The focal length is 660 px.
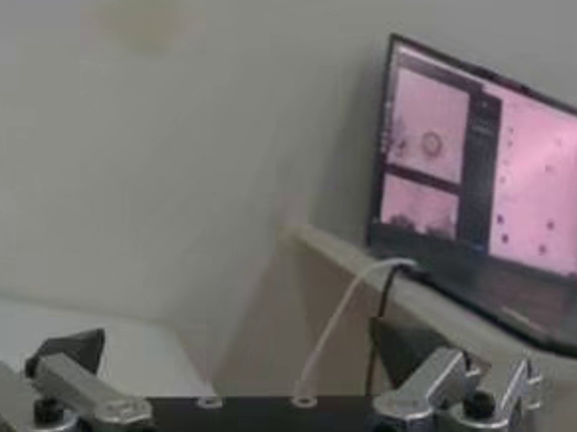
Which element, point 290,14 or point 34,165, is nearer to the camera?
point 34,165

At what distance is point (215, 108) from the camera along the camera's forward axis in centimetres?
74.2

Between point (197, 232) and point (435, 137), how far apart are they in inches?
12.14

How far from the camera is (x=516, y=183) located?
871 mm

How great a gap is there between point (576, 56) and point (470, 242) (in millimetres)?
346

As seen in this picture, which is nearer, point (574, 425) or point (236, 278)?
point (236, 278)

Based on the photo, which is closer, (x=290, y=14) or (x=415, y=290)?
(x=415, y=290)

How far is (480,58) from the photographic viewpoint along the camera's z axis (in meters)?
0.892

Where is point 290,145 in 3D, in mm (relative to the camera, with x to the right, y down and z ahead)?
(0, -86, 795)

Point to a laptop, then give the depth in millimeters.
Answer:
[474,175], 835 millimeters

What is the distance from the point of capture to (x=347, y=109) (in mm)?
820

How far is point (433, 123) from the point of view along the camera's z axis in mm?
810

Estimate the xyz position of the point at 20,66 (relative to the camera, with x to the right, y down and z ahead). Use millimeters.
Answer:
(-276, -154, 640)

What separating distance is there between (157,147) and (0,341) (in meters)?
0.270

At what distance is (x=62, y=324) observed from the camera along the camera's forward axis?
2.137 feet

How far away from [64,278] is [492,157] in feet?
1.782

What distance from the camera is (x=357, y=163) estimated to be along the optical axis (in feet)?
2.756

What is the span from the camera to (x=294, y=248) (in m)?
0.821
